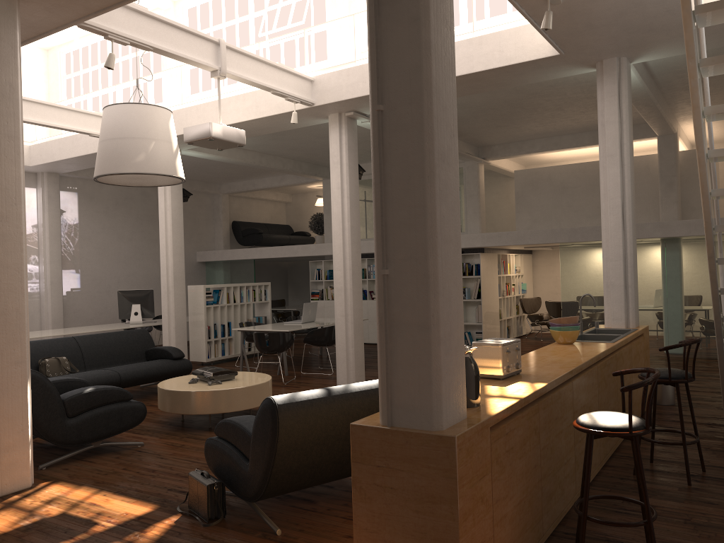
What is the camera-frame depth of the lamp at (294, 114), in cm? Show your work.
Edges: (294, 102), (294, 123)
Physical span across the view: about 36.2 cm
Span in pixels = 123 - 102 = 21 px
Focal length: about 630 px
Depth = focal length * physical span / span in pixels = 630 * 36.2 / 21 = 1086.0 cm
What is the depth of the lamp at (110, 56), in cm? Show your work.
Edges: (113, 42), (105, 68)
Physical span across the view: about 31.9 cm
Span in pixels = sqrt((113 - 105)^2 + (68 - 42)^2) = 27 px
Depth = focal length * physical span / span in pixels = 630 * 31.9 / 27 = 744.3 cm
